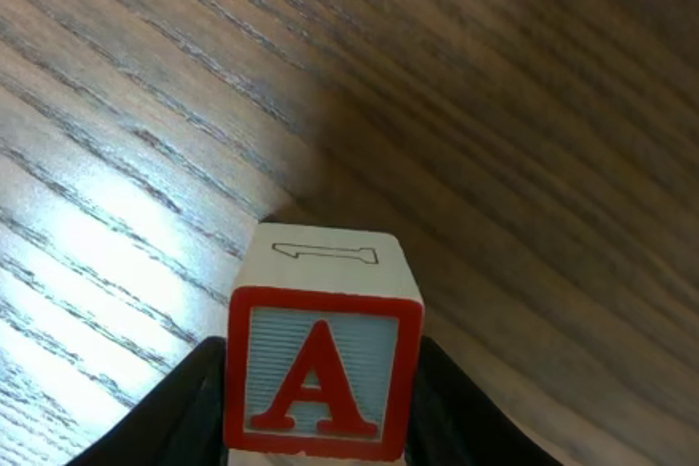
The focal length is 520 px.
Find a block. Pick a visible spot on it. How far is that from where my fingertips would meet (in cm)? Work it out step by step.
Where the fingertips would meet: pixel (307, 363), depth ≈ 9.5 cm
Block: pixel (325, 314), depth ≈ 7.9 cm
Ahead = object depth - fingertip depth = 7.9 - 9.5 = -1.6 cm
Right of the fingertips ≈ 0.3 cm
Down from the fingertips ≈ -1.3 cm
Distance = √(ahead² + right² + down²) = √((-1.6)² + 0.3² + (-1.3)²) = 2.1 cm
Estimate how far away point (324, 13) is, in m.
0.098
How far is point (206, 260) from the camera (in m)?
0.109
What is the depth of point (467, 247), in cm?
10.9
